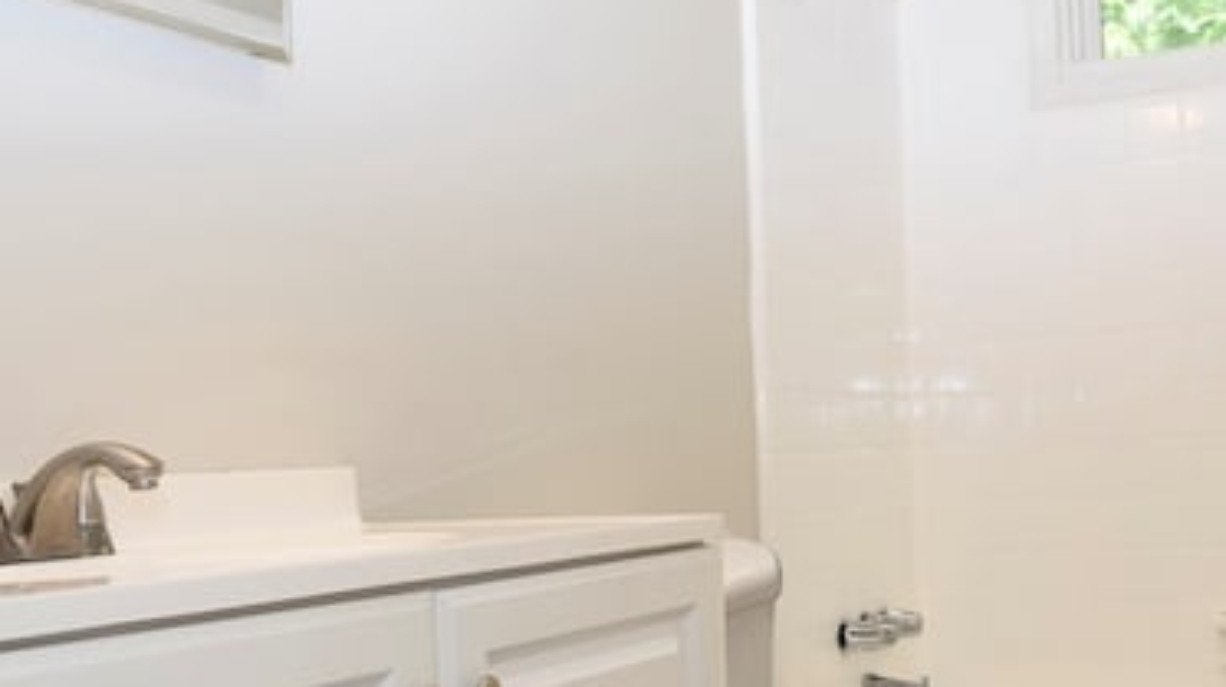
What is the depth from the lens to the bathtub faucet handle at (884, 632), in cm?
317.4
